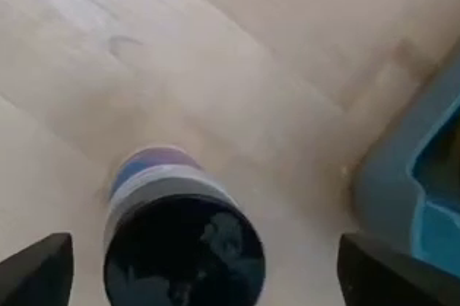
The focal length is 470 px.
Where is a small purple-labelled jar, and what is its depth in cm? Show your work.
Pixel: (180, 254)
Edge pixels: (103, 244), (263, 250)
Span in pixels = √((263 − 103)² + (250 − 244)²) = 160 px
Real span ≈ 4.1 cm
Distance from the camera = focal length × real span / span in pixels = 470 × 4.1 / 160 = 12.0 cm
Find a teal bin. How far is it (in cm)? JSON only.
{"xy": [395, 190], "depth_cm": 19.0}
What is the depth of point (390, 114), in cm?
23.6
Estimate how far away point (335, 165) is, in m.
0.239
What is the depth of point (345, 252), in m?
0.106
